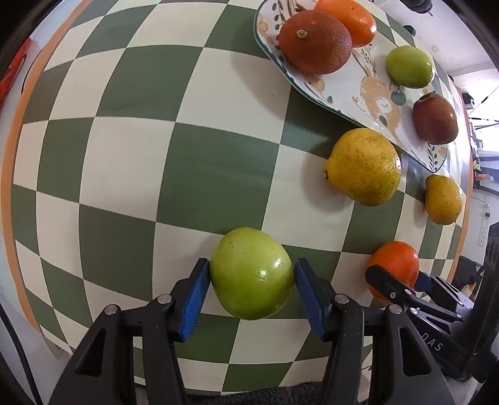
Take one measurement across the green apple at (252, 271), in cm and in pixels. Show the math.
Actual size: about 4.8 cm
Edge pixels: (214, 291), (288, 254)
Size in pixels = sqrt((288 - 214)^2 + (291 - 254)^2) = 83 px
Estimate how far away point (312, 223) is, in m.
0.15
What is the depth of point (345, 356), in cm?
4.0
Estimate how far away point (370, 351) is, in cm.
20.7
